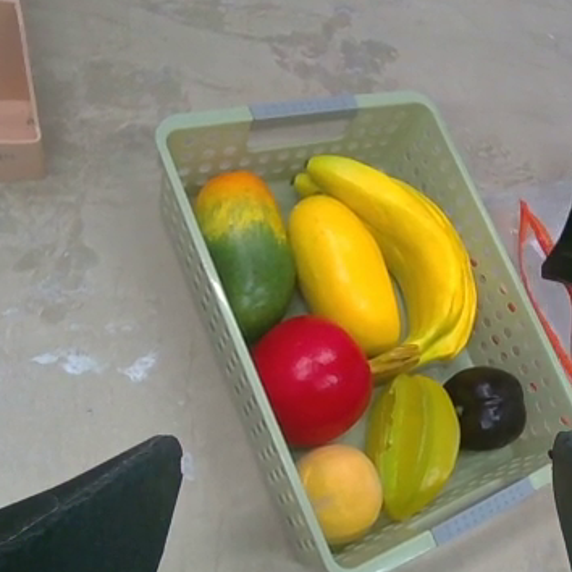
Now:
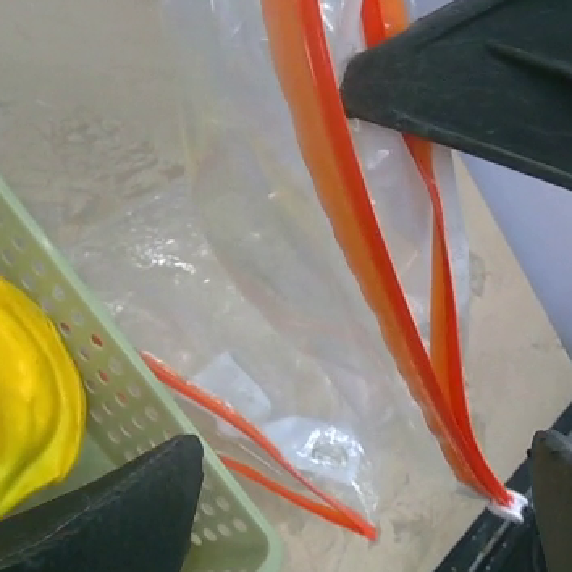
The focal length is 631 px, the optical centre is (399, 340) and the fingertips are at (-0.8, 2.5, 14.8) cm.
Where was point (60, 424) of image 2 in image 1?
[461, 318]
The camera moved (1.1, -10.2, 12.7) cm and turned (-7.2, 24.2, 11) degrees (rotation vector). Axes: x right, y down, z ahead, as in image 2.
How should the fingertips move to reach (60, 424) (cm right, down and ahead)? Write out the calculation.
In image 1: (461, 318)
Lens distortion: small
With the camera's turn undone = (461, 318) rotated by (7.2, -24.2, -11) degrees = (173, 249)
Disparity in y = 249 − 424 = -175 px
Pixels from centre = 249 − 340 = -91 px
Depth = (focal length × move down − pixels from centre × move ahead) ÷ disparity = (631 × (-10.2) − (-91) × 12.7) ÷ (-175) = (-6436.2 − (-1155.7)) ÷ (-175) = -5280.5 ÷ (-175) = 30.2 cm
Right of the camera ≈ -16.4 cm
Down from the camera ≈ 4.1 cm
From the fingertips = (right, down, depth) − fingertips = (-16.4, 4.1, 30.2) − (-0.8, 2.5, 14.8) = (-15.6, 1.6, 15.4) cm
Would the fingertips close on that exact spot? no
